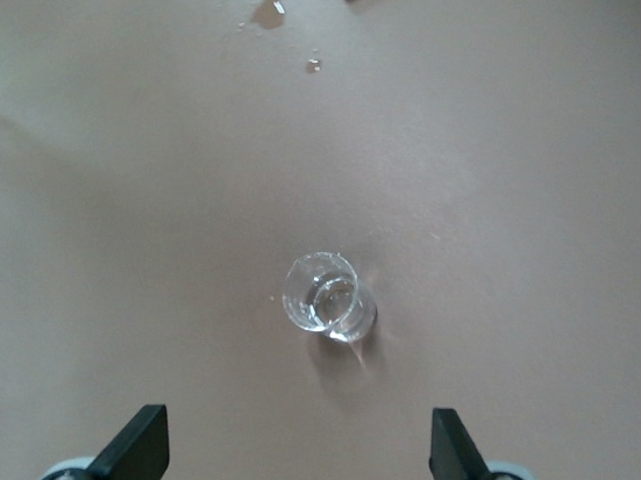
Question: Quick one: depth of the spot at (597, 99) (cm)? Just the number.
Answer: 31.5

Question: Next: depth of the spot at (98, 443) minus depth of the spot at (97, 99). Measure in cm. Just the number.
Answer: -15.4

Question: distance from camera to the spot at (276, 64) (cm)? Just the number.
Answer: 43.0

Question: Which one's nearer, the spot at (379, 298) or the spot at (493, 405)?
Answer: spot at (493, 405)

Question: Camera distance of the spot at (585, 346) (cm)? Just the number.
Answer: 26.2

